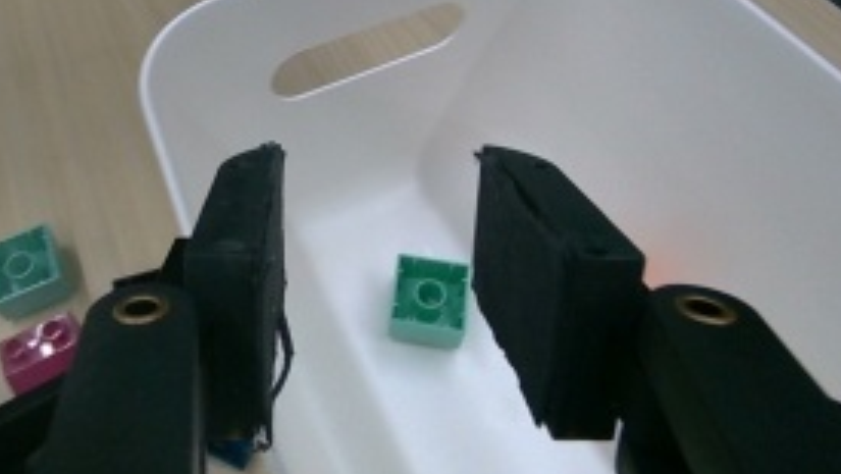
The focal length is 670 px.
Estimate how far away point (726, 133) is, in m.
0.23
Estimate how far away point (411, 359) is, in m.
0.29
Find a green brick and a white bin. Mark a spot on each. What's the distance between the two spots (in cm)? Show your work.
Green brick: at (429, 301), depth ≈ 28.8 cm
White bin: at (625, 19), depth ≈ 24.5 cm
Difference across the image ≈ 13.1 cm
Depth difference = 28.8 - 24.5 = 4.3 cm
Distance = √(difference across the image² + depth difference²) = √(13.1² + 4.3²) = 13.8 cm
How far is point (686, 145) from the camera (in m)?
0.24
